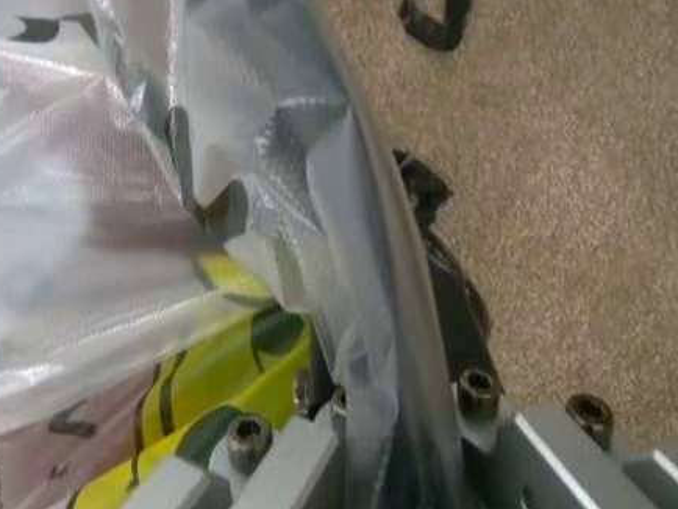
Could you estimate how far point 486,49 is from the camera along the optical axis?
394 millimetres

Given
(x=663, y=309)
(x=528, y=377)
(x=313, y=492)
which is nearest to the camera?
(x=313, y=492)

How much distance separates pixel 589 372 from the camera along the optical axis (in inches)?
13.65

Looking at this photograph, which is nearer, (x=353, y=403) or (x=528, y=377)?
(x=353, y=403)

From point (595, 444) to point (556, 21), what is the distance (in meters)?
0.345

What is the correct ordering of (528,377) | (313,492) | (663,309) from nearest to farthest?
(313,492) < (663,309) < (528,377)

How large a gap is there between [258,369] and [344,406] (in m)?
0.048

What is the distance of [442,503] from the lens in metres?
0.090

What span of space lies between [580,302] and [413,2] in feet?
0.736

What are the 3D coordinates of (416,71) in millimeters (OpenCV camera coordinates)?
(64, -115, 426)

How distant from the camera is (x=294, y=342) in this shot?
0.139 metres

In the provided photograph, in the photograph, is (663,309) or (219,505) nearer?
(219,505)

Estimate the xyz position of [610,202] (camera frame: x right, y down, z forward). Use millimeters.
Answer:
(183, -26, 345)

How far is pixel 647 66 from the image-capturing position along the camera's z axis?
13.22 inches

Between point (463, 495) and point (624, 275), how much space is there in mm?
299

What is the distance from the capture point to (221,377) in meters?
0.138

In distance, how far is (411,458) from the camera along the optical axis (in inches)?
3.55

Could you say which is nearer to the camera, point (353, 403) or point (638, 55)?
point (353, 403)

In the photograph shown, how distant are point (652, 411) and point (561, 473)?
306mm

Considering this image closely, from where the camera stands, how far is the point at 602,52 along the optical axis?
1.150ft

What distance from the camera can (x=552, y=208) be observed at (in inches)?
14.40

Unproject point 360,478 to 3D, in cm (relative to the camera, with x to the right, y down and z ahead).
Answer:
(0.4, 3.0, 9.0)

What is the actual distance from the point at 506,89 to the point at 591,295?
128 millimetres
